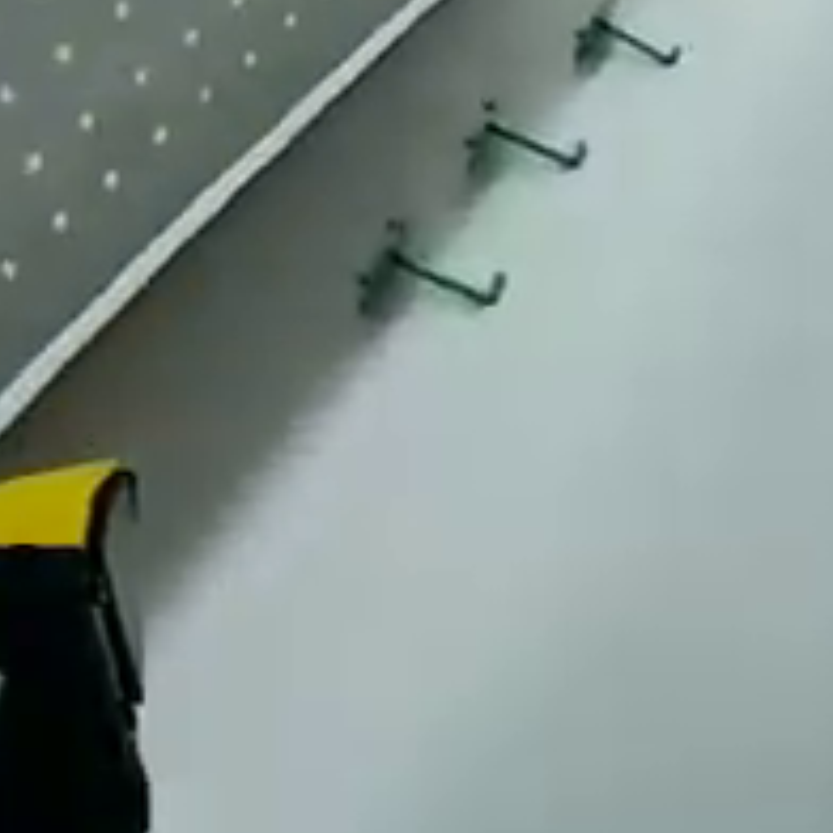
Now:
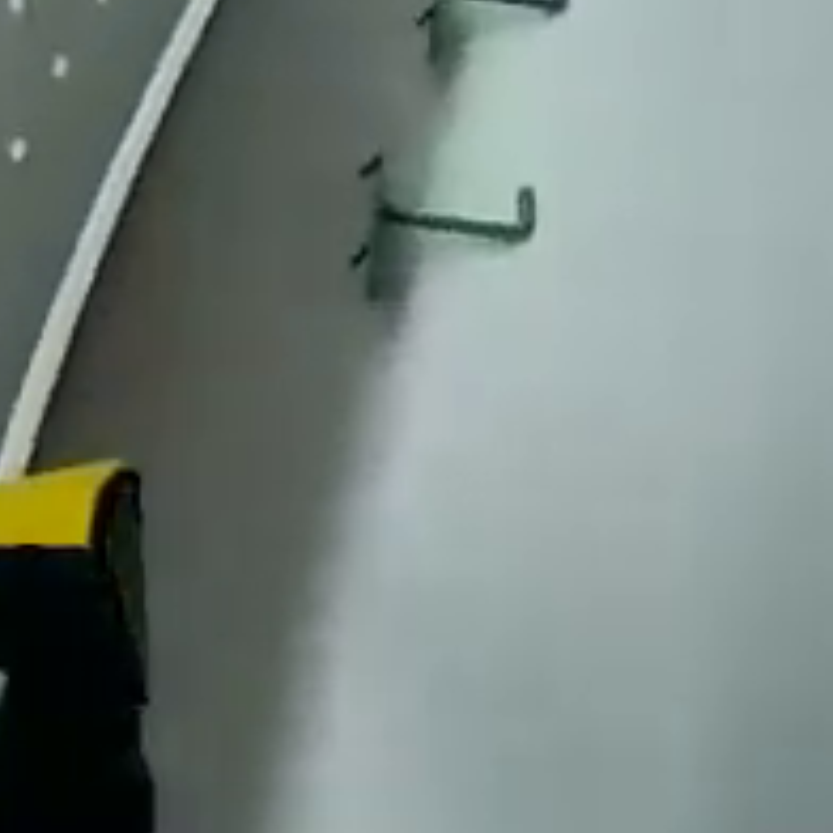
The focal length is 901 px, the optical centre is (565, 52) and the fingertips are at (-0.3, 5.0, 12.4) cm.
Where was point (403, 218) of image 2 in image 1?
[407, 265]
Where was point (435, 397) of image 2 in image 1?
[379, 406]
